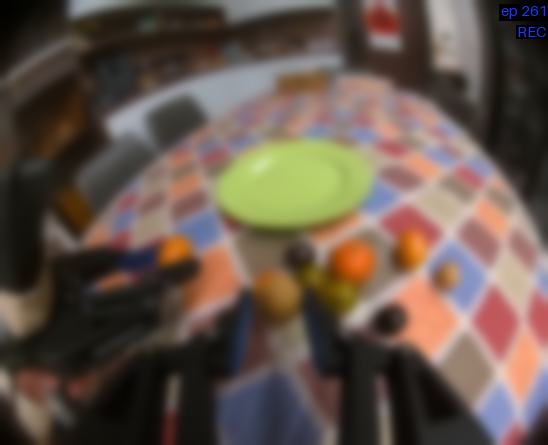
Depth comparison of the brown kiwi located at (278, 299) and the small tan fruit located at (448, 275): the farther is the small tan fruit.
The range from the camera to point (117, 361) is 15 cm.
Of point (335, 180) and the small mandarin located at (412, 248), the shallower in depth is the small mandarin located at (412, 248).
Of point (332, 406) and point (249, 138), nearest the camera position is point (332, 406).
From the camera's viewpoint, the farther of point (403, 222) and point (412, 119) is point (412, 119).
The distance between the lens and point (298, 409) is 12 cm.
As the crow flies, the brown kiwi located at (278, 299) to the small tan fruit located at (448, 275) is 16 cm.
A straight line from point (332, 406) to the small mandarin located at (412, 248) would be 15 cm long.
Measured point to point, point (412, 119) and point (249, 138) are 48 cm apart.
